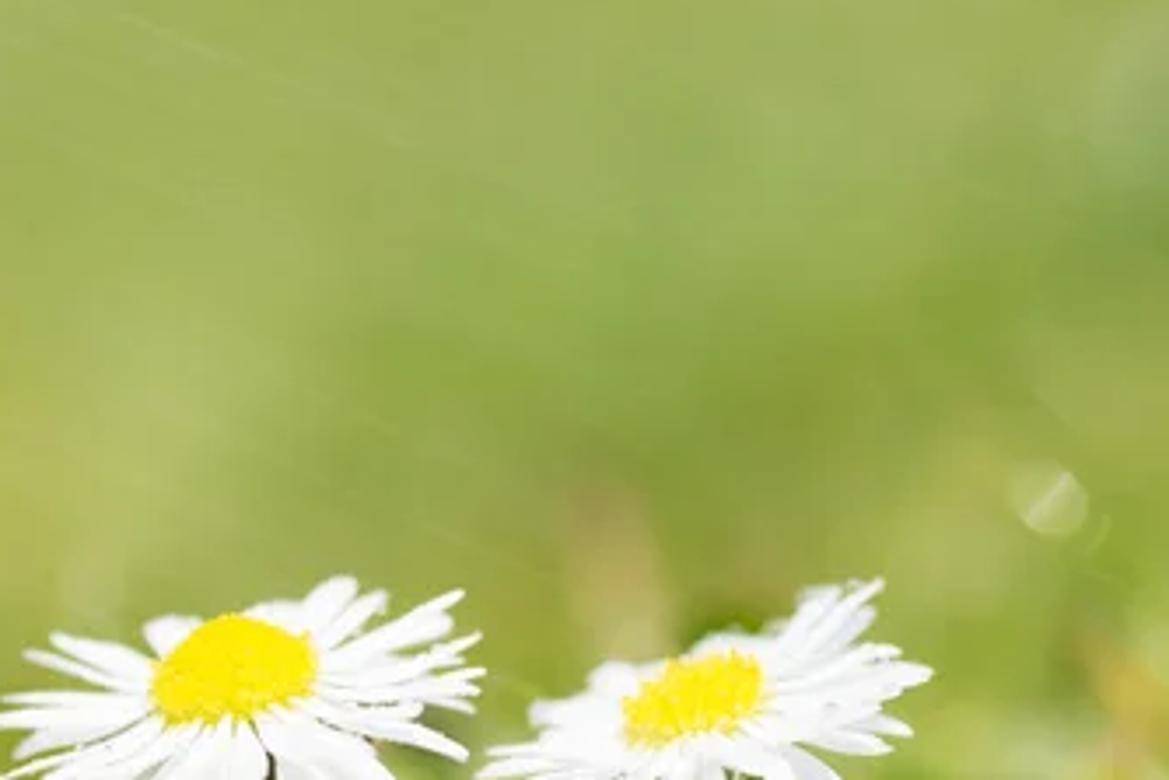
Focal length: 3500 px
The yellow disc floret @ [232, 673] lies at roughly 15.7 cm from the camera.
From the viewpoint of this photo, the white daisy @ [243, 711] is 15.6 cm away.
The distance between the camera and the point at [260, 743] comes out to 15.4 cm.
